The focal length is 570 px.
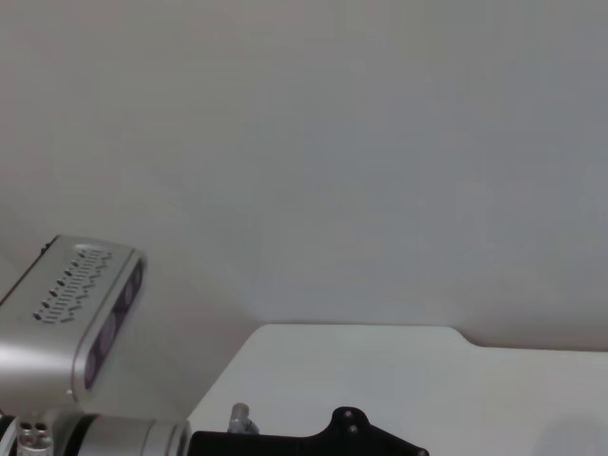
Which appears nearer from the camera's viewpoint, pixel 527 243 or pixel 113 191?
pixel 527 243

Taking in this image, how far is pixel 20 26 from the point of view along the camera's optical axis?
1.869 ft

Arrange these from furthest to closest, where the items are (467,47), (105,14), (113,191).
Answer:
1. (113,191)
2. (105,14)
3. (467,47)

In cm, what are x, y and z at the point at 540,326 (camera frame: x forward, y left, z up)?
(54.2, -21.4, -9.1)

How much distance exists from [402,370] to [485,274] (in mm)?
149

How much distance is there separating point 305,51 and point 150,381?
94.8 centimetres

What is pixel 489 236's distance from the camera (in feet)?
1.612

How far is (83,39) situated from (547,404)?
0.521 m

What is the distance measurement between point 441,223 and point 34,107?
1.616 feet

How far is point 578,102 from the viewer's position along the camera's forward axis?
0.365 meters

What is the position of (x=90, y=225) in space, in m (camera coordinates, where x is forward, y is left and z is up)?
(0.846, 0.321, 0.005)

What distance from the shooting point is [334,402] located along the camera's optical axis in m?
0.638

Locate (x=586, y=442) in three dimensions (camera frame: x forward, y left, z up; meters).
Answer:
(0.428, -0.204, -0.157)

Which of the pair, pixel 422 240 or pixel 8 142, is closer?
pixel 422 240

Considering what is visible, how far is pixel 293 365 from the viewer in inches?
29.41

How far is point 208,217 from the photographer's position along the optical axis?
27.08 inches

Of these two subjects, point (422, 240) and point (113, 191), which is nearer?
point (422, 240)

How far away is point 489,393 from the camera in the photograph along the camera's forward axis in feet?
1.703

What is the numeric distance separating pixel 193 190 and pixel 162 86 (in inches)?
5.70

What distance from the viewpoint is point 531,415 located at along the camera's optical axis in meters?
0.475

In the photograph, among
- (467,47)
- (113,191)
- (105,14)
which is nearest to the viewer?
(467,47)

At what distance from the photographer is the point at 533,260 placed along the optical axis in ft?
1.599

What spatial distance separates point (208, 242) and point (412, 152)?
35.4cm
